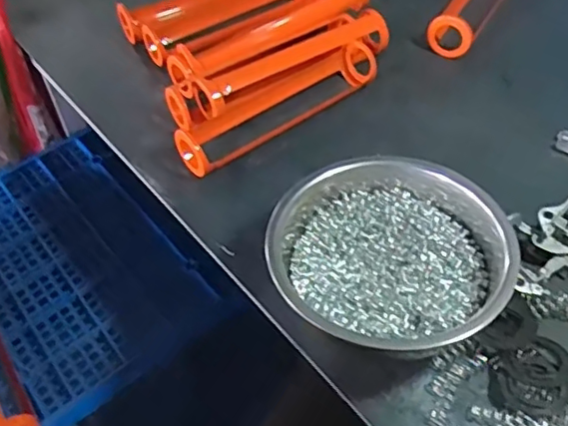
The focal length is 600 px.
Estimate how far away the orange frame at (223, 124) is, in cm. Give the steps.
Opposite edges: (181, 157), (375, 60)
Real size ≈ 24.3 cm
Size in the image = sqrt((375 - 181)^2 + (157 - 60)^2) = 217 px
Distance from the camera = focal length * real size / size in the image = 600 * 24.3 / 217 = 67.2 cm
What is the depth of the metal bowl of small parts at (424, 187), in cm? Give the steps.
Opposite edges: (264, 253), (520, 253)
Real size ≈ 21.2 cm
Size in the image = 520 - 264 = 256 px
Distance from the camera = focal length * real size / size in the image = 600 * 21.2 / 256 = 49.7 cm
